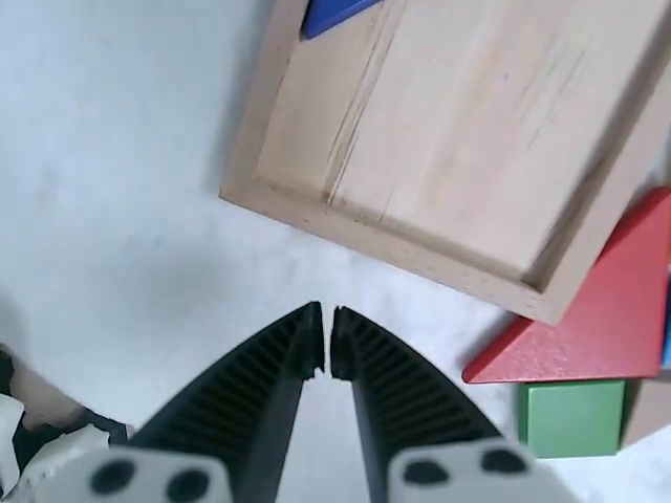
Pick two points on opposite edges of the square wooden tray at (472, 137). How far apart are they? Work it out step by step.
Physical span ≈ 13.0 cm
Opposite edges: (259, 60), (648, 173)
Span in pixels = √((648 − 259)² + (173 − 60)²) = 405 px
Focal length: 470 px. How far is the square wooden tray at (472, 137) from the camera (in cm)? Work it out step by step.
Depth = focal length × physical span ÷ span in pixels = 470 × 13.0 ÷ 405 = 15.1 cm
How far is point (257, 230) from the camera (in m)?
0.170
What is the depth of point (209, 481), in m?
0.071
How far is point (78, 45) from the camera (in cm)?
15.1
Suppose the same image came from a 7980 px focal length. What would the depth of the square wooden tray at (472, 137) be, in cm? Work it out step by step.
Depth = focal length × physical span ÷ span in pixels = 7980 × 13.0 ÷ 405 = 256.1 cm
